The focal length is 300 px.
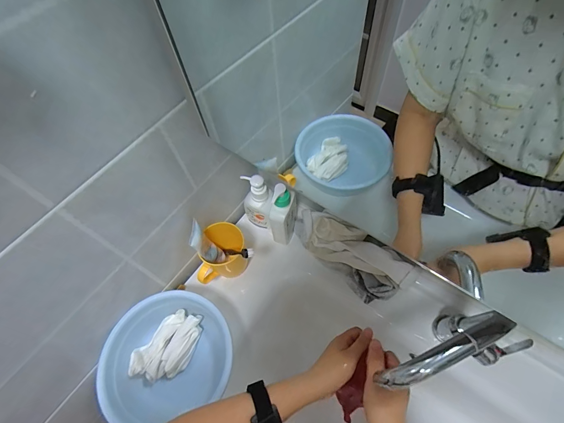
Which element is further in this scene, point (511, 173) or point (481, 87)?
point (511, 173)

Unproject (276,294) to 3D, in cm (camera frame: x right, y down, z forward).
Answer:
(-1.1, 16.8, 60.5)

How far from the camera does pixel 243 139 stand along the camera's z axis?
537mm

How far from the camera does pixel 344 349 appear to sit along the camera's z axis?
43.4cm

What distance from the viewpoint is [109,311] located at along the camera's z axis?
18.83 inches

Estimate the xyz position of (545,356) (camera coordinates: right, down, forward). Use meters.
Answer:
(0.483, 0.266, 0.548)

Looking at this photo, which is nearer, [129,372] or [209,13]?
[209,13]

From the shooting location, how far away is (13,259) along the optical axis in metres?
0.311

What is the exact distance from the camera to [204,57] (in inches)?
15.07

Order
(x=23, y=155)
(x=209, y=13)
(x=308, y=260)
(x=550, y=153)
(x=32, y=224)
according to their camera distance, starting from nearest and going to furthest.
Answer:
(x=23, y=155) → (x=32, y=224) → (x=209, y=13) → (x=550, y=153) → (x=308, y=260)

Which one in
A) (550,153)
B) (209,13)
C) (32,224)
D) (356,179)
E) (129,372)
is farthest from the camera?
(356,179)

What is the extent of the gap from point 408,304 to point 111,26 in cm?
58.9

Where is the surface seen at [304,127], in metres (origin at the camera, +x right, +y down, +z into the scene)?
(0.051, -0.194, 0.690)

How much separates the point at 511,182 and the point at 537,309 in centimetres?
29.7

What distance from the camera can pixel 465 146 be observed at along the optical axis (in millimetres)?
566

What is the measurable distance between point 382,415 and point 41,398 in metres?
0.489

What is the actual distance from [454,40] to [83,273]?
1.976ft

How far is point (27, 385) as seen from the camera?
40.9cm

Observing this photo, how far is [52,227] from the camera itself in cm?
32.9

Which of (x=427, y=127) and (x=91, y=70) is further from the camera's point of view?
(x=427, y=127)

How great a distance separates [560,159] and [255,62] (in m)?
0.456

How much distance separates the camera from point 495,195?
1.791 feet

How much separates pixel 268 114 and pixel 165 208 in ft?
0.823
